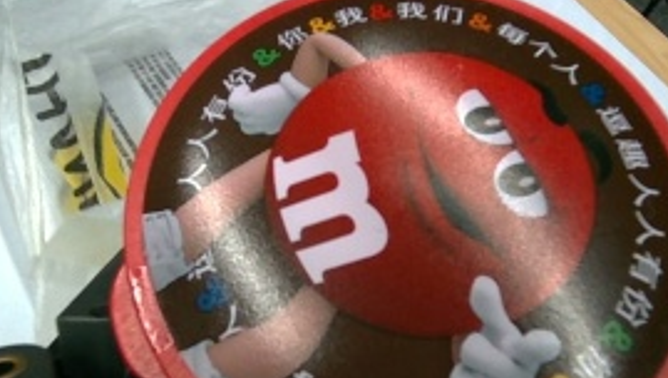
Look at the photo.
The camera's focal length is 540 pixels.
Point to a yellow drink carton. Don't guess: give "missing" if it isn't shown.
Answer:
missing
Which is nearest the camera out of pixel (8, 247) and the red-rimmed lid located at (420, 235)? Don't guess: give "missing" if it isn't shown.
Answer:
The red-rimmed lid located at (420, 235).
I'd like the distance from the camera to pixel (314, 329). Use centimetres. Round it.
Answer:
About 6 cm.
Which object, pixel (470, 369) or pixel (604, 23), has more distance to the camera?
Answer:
Pixel (604, 23).
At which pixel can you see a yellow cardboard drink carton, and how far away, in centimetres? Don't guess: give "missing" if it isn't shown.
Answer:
missing
